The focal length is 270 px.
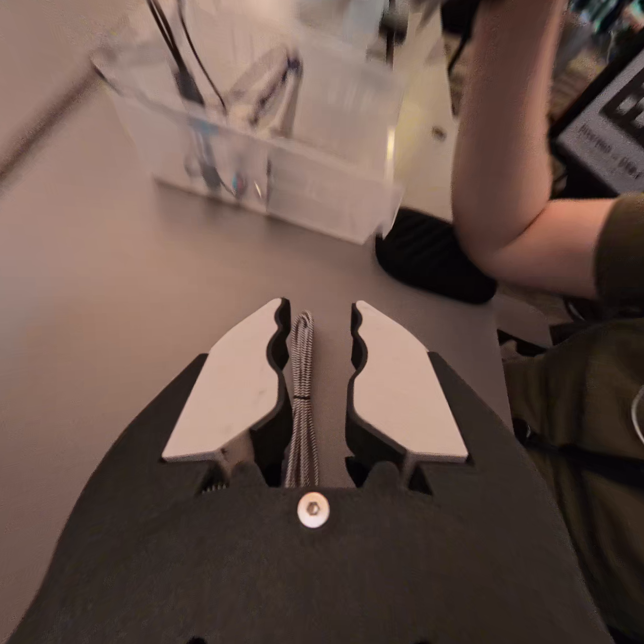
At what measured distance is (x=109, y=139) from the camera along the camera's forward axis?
320mm

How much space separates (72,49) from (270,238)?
0.37 m

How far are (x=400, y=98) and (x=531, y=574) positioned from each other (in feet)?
1.57

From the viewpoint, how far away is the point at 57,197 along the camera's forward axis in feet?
0.91

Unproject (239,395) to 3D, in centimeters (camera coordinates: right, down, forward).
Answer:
(-2.4, 2.1, 7.7)

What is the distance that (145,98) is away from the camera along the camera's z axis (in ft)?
0.75

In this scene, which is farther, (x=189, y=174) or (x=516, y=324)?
(x=516, y=324)

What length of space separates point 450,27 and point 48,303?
222.9 centimetres

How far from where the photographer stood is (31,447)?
0.656 ft

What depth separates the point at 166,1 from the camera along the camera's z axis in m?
0.28

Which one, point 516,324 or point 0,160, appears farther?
point 516,324

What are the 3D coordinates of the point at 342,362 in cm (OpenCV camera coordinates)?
(2.2, 4.4, 29.2)

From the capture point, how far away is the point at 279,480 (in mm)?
232

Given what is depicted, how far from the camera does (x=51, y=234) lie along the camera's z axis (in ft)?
0.86

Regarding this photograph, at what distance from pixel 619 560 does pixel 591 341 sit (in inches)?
9.16

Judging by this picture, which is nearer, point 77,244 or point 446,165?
point 77,244

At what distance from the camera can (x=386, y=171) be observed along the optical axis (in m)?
0.36
